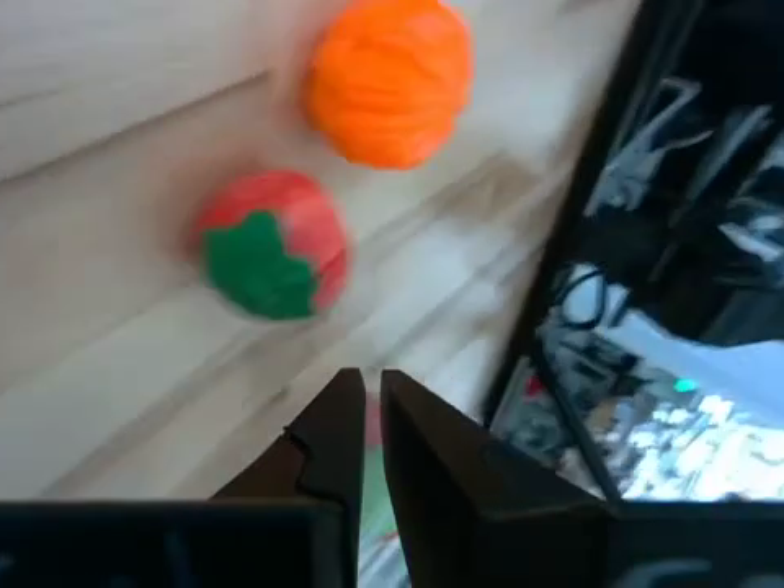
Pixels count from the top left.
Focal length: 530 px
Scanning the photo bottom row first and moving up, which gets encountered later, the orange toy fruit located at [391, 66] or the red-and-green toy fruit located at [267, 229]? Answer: The orange toy fruit
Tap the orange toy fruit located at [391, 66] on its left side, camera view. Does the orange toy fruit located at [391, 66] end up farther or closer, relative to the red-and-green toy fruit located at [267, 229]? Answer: Farther
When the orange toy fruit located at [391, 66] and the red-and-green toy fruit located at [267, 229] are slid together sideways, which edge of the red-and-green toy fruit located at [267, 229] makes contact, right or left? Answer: Right
